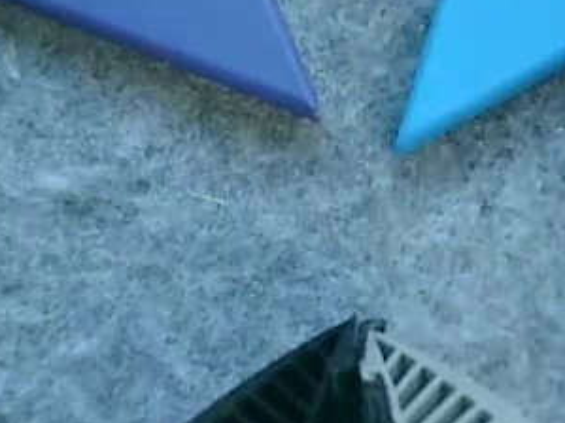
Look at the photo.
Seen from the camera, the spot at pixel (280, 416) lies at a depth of 107 millimeters.
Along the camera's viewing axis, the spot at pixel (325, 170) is 136 millimeters out.
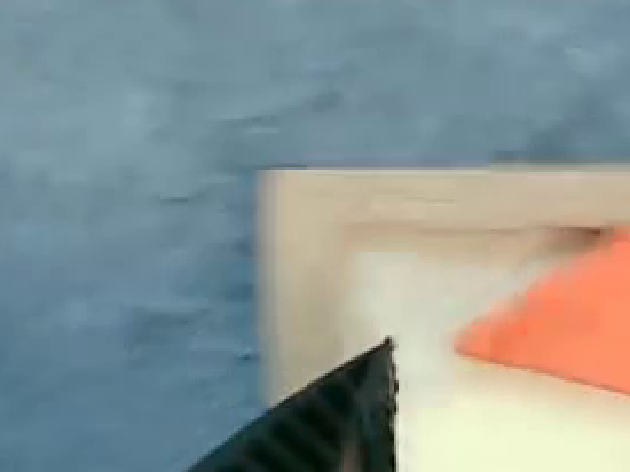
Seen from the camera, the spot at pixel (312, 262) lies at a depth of 167 millimeters.
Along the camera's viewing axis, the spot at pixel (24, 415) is 185 millimeters out.
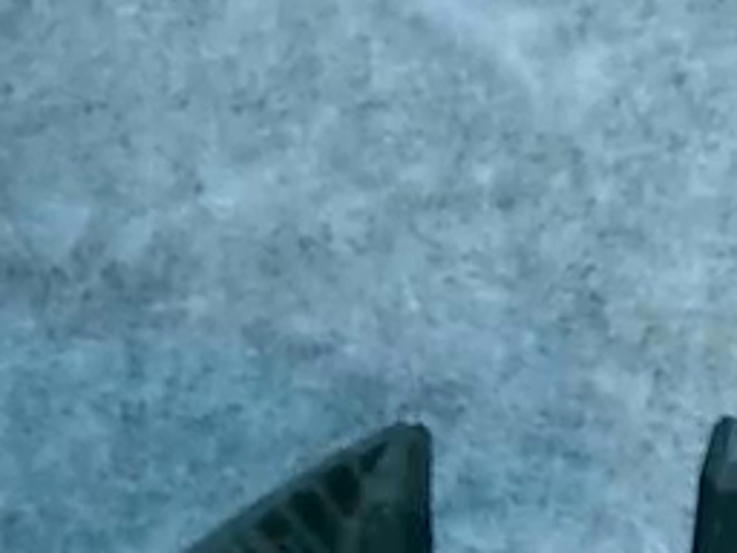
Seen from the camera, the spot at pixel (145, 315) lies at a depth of 150 millimeters.
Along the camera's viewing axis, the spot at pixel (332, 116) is 152 millimeters out.
